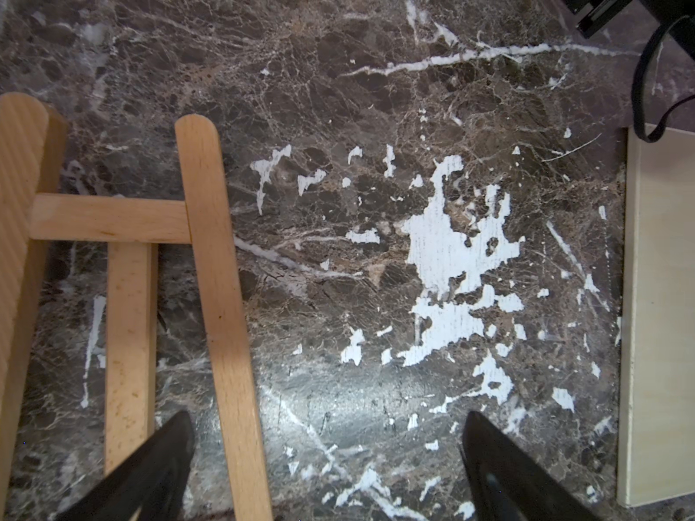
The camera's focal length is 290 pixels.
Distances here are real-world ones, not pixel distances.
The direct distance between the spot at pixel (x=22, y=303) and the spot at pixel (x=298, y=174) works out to 0.144 meters.
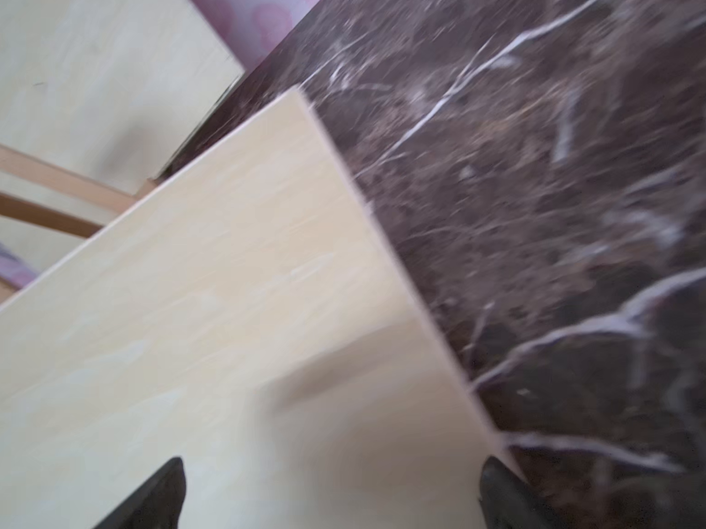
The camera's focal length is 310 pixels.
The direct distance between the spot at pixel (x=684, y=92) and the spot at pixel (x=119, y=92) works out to 0.478 meters.
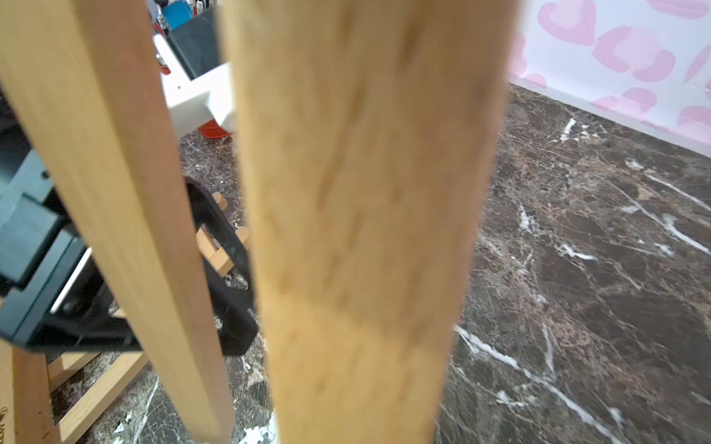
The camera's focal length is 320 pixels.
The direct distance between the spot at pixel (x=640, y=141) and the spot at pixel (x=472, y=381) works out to 0.306 meters.
